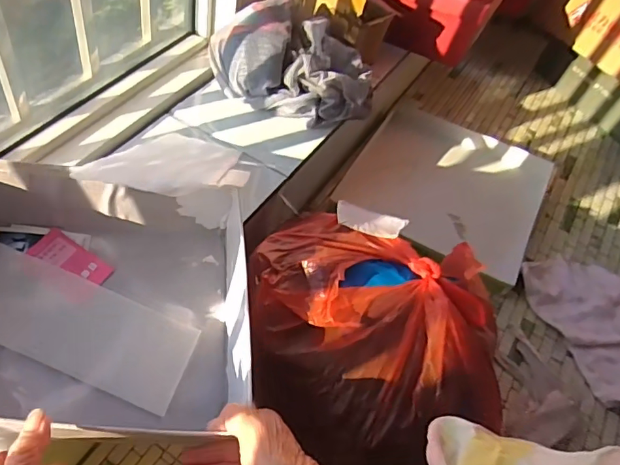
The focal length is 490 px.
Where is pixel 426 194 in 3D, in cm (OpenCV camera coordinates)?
(19.3, -6.3, 91.0)

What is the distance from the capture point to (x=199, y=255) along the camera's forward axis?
0.524m

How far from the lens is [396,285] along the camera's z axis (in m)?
0.477

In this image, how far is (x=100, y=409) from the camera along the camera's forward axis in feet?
1.350

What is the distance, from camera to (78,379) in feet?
1.370

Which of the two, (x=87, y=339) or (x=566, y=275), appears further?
(x=566, y=275)

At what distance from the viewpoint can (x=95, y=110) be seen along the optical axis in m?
0.626

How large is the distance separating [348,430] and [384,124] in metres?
0.677

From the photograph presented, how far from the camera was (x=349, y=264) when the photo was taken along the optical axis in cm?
47.5

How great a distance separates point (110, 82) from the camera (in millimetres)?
664

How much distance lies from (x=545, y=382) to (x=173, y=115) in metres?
0.609

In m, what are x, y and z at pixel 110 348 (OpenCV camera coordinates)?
(-0.193, 0.112, 0.444)

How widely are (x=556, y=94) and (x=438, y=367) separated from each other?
981mm

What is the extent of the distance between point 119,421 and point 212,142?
1.294 ft

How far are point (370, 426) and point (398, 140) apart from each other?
2.102 feet

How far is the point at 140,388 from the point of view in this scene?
431 millimetres

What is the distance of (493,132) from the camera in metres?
1.083

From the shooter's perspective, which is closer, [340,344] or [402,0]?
[340,344]

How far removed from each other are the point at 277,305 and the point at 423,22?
2.167 feet

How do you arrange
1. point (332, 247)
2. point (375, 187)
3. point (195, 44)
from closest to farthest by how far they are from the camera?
point (332, 247), point (195, 44), point (375, 187)

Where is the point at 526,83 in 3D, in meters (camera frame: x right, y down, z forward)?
(0.465, -0.327, 1.227)

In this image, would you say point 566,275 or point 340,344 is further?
point 566,275

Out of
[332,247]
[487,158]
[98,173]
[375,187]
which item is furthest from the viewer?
[487,158]
